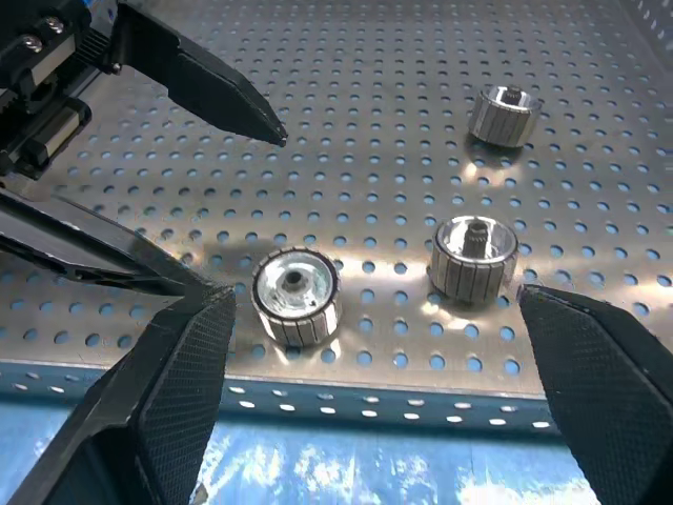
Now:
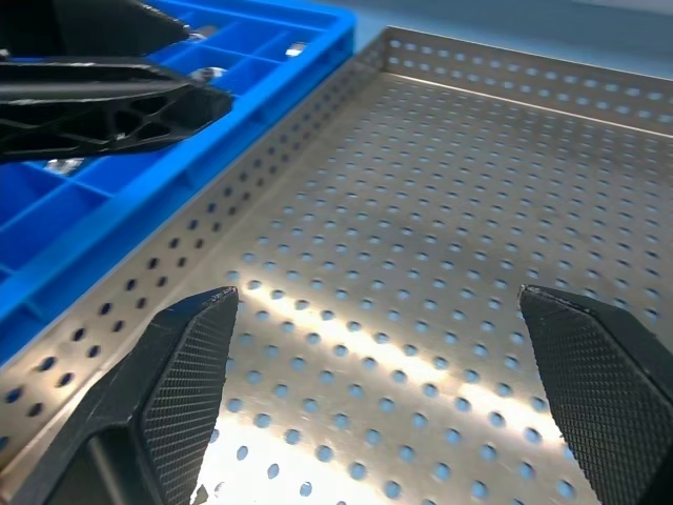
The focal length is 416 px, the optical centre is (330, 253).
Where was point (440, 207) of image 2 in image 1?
[248, 72]
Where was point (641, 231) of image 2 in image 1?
[414, 48]
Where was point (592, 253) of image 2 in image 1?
[378, 71]
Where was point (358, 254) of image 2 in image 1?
[182, 123]
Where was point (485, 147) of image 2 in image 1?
[280, 19]
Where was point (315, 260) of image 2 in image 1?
[144, 138]
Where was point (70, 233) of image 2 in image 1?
out of view
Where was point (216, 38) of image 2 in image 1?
out of view
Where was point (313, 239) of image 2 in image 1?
[139, 124]
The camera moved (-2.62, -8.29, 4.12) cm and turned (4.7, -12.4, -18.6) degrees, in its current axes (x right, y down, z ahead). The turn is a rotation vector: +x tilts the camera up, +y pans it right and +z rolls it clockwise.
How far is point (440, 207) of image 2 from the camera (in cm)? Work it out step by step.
Match in image 1: (248, 72)
Lens distortion: small
Without the rotation = (248, 72) rotated by (-4.7, 12.4, 18.6) degrees = (393, 110)
Disparity in y = 110 − 207 = -97 px
Pixels from centre = 110 − 253 = -143 px
Depth = (focal length × move down − pixels from centre × move ahead) ÷ disparity = (416 × (-8.29) − (-143) × 4.12) ÷ (-97) = (-3448.64 − (-589.16)) ÷ (-97) = -2859.48 ÷ (-97) = 29.5 cm
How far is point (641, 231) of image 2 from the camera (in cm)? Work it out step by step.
Match in image 1: (414, 48)
Lens distortion: small
Without the rotation = (414, 48) rotated by (-4.7, 12.4, 18.6) degrees = (568, 127)
Disparity in y = 127 − 231 = -104 px
Pixels from centre = 127 − 253 = -126 px
Depth = (focal length × move down − pixels from centre × move ahead) ÷ disparity = (416 × (-8.29) − (-126) × 4.12) ÷ (-104) = (-3448.64 − (-519.12)) ÷ (-104) = -2929.52 ÷ (-104) = 28.2 cm
